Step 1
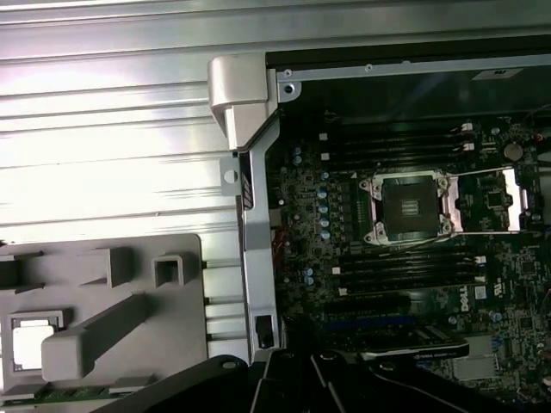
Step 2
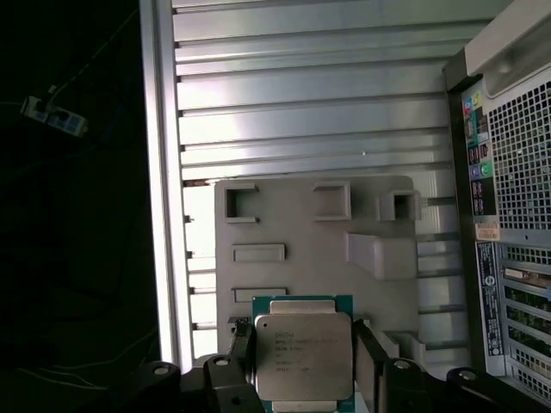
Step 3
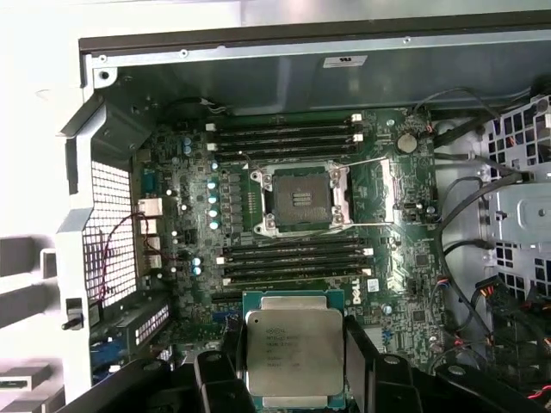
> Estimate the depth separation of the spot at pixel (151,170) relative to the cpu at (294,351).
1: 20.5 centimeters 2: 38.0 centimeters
1
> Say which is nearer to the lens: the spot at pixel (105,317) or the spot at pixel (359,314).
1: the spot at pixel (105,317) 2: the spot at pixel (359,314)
1
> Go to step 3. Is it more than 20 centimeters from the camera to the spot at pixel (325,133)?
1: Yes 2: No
1
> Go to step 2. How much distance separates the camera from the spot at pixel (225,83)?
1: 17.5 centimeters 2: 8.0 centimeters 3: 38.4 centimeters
3
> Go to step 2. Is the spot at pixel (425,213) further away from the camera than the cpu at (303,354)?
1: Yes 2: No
1
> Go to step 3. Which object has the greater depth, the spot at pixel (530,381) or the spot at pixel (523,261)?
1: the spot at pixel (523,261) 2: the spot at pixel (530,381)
1
